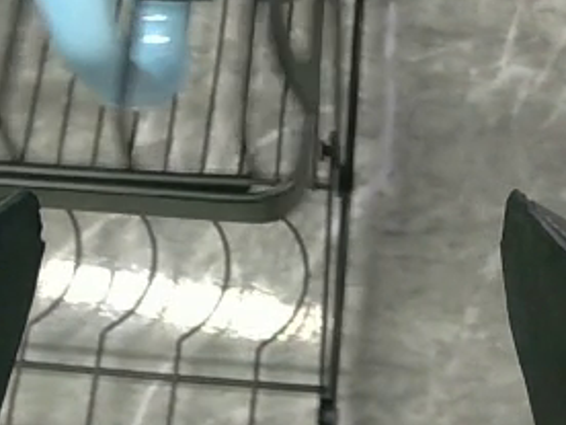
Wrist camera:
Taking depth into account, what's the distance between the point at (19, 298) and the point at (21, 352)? 0.265 meters
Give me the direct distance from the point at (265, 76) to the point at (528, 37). 0.136 meters
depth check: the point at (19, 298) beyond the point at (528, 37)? no
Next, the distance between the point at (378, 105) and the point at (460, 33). 0.058 meters
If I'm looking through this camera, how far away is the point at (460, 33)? 0.409 meters
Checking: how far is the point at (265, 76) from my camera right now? 0.412 meters
